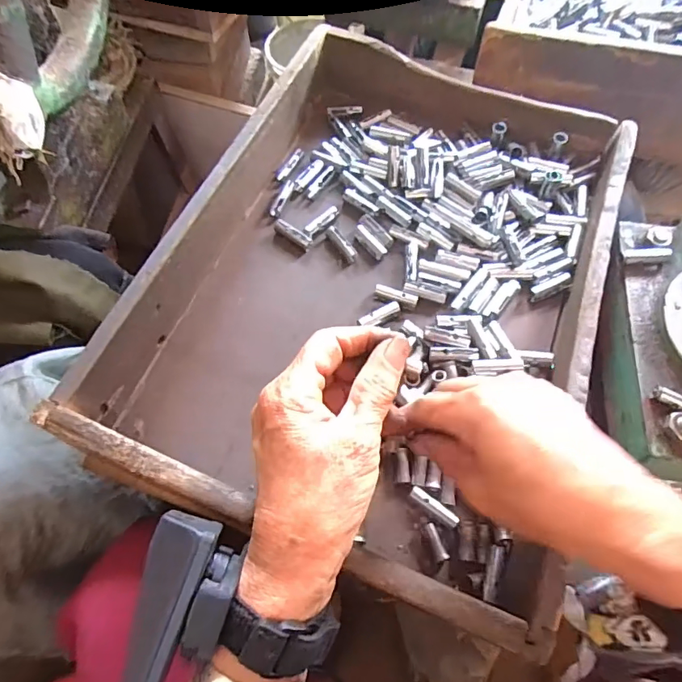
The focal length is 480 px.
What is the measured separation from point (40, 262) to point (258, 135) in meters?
0.236

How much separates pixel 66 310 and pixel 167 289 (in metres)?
0.169

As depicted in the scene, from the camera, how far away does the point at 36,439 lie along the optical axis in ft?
1.167

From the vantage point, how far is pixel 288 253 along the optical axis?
433mm

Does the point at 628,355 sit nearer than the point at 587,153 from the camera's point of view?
Yes

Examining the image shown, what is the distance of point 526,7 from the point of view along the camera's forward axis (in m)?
0.604

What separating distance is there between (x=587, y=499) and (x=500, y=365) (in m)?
0.162

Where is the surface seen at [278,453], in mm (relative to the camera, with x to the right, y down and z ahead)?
(-30, 54, 230)

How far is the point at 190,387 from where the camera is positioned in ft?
1.254

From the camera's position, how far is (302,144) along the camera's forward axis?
513 millimetres

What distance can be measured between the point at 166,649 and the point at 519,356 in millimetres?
292

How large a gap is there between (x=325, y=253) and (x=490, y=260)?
0.146m

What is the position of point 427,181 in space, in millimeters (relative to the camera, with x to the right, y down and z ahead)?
(81, -149, 451)

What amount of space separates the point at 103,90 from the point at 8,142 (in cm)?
24.9

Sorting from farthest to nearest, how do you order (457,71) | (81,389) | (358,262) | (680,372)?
(457,71) > (358,262) > (680,372) > (81,389)

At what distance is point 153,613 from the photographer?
209mm

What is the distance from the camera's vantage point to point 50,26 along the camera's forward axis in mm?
441

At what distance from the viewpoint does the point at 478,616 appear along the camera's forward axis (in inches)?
10.03

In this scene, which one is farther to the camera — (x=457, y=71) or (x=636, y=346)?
(x=457, y=71)

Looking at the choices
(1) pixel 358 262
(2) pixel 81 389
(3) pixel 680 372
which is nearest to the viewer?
(2) pixel 81 389

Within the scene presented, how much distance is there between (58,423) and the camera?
284 mm

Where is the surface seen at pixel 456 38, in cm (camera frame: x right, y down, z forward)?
(15.9, -41.5, 66.1)

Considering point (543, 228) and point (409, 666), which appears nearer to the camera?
point (543, 228)
